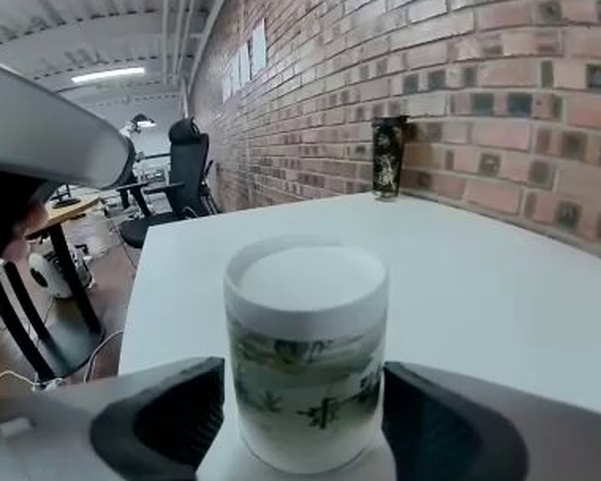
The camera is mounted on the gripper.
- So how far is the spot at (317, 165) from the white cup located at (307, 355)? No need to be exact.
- about 95 cm
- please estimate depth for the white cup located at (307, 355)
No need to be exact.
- about 8 cm
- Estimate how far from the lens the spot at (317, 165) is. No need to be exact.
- about 96 cm
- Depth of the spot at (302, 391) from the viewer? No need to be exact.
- about 8 cm
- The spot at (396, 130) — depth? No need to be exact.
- about 50 cm
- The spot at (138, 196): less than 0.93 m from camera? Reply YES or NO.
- NO
